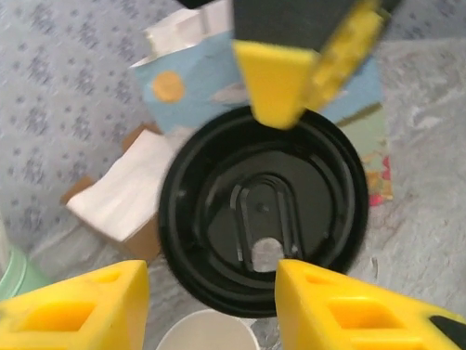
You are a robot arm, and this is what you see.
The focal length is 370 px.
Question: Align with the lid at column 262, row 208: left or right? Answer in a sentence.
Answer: For alignment with the lid at column 262, row 208, the direction of travel is right.

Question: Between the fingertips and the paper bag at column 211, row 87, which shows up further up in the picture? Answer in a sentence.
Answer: In the picture, the paper bag at column 211, row 87 appears further up.

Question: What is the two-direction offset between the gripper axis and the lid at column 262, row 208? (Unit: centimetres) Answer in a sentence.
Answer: The in-plane displacement from the gripper axis to the lid at column 262, row 208 amounts to 2.3 centimetres right and 2.4 centimetres down.

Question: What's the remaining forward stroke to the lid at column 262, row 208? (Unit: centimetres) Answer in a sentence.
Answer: The gripper's remaining advance to be level with the lid at column 262, row 208 is 6.4 centimetres.

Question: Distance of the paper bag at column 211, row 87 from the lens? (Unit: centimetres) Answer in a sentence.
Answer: Along the camera's viewing axis, the paper bag at column 211, row 87 is 32.0 centimetres out.

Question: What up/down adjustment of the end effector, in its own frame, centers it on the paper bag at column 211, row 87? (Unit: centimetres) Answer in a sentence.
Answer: For the arm to point straight at the paper bag at column 211, row 87, its up/down shift in gripper coordinates is 2.2 centimetres down.

